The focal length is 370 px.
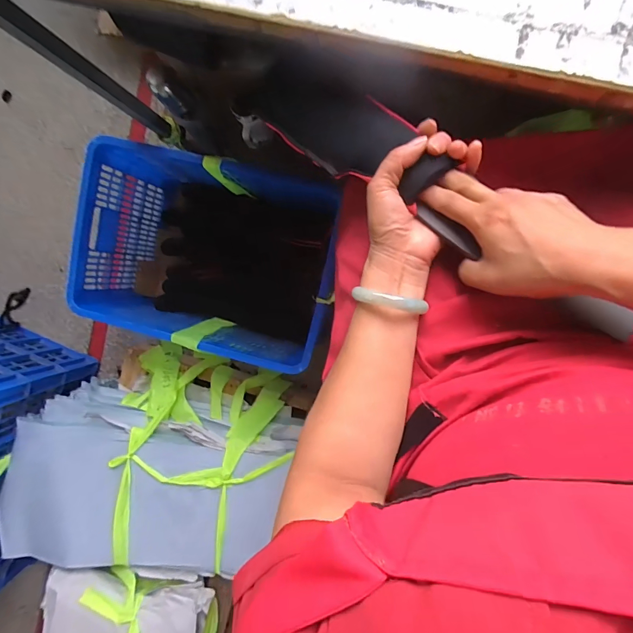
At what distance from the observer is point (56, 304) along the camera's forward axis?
120.7 cm

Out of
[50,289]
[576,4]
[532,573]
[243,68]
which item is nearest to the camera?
[532,573]

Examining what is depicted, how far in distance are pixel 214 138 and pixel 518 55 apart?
0.71 meters

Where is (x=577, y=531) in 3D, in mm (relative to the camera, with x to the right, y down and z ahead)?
(107, 88, 150)

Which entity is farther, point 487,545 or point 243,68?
point 243,68

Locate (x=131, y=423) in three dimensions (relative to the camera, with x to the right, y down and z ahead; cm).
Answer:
(-48.8, 28.2, 96.7)

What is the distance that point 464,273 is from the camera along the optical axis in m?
0.32

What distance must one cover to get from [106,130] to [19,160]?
0.921 ft

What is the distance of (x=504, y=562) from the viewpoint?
0.15m

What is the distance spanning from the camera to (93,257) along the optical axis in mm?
891

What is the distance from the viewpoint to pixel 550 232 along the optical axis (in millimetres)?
263

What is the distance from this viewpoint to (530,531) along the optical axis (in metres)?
0.16

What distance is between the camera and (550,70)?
0.978ft

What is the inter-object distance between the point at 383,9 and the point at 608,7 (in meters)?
0.18

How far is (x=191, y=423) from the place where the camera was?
929 millimetres

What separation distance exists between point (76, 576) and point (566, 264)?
128.9 cm

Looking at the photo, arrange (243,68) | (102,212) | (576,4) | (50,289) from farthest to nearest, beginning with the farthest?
(50,289) → (102,212) → (243,68) → (576,4)

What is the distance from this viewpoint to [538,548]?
0.15 m

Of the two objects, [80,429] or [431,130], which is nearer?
[431,130]

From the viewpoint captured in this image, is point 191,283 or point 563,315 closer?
point 563,315

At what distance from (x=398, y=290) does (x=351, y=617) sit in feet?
0.79

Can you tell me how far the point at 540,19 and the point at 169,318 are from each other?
98.0 cm

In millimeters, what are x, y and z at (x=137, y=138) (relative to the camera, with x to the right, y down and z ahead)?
(-529, -526, 1084)
